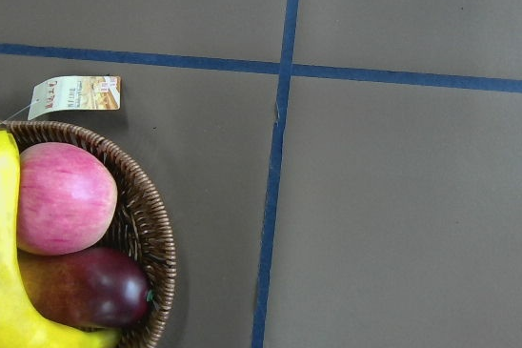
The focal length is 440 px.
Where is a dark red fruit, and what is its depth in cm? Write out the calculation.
Pixel: (95, 285)
Endpoints: (83, 250), (90, 330)
Size in pixels = sqrt((90 - 83)^2 + (330 - 250)^2) = 80 px
True size: about 5.9 cm
Distance from the camera = focal length * true size / size in pixels = 440 * 5.9 / 80 = 32.5 cm
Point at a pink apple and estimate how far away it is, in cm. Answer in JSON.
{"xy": [60, 198], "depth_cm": 30.7}
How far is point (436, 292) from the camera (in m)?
0.356
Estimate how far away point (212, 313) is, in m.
0.374
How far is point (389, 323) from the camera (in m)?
0.359
